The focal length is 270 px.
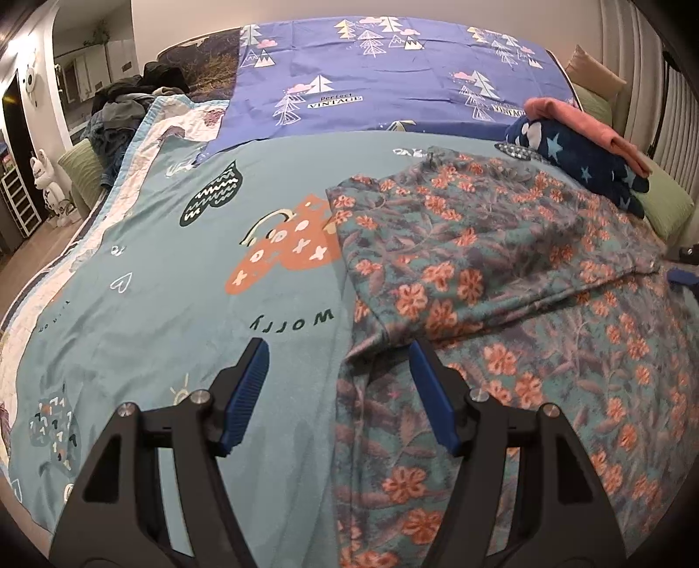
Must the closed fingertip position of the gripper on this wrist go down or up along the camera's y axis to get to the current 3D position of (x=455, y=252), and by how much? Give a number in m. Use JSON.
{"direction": "up", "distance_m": 0.050}

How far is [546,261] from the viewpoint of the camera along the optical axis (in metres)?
0.16

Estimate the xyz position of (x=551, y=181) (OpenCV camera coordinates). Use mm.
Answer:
(276, -123, 250)

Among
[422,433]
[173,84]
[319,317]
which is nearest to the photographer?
[422,433]

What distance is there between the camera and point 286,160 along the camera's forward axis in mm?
416

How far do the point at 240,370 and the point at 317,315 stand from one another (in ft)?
0.31

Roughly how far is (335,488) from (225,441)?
7.1 centimetres

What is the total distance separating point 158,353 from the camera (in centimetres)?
23.0

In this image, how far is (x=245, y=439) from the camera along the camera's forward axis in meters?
0.13

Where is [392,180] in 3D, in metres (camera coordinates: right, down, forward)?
(0.056, -0.100, 0.263)

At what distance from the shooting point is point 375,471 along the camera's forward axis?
3.73 inches

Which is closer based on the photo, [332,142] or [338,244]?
[338,244]

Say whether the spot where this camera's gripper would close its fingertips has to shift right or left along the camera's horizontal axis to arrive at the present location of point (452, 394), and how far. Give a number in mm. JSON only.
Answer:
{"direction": "right", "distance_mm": 36}

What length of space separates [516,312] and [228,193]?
440mm

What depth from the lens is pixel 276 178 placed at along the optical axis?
0.39m

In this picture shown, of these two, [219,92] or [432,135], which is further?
[219,92]

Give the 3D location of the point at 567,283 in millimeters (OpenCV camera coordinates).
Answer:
(167, 5, 143)

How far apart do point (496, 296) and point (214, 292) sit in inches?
9.88

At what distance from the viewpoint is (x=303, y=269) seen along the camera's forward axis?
21.7 centimetres

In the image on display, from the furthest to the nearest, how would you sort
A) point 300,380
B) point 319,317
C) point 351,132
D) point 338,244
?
point 351,132 > point 338,244 > point 319,317 > point 300,380

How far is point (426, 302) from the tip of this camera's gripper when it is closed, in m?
0.05

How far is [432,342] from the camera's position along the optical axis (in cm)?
13.6

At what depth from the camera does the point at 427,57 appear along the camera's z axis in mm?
704

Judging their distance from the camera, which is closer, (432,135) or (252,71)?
(432,135)

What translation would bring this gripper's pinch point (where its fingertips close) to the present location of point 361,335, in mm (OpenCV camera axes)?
(13, -4, 9)

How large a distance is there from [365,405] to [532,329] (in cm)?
10.9

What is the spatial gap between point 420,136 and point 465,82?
1.963 feet
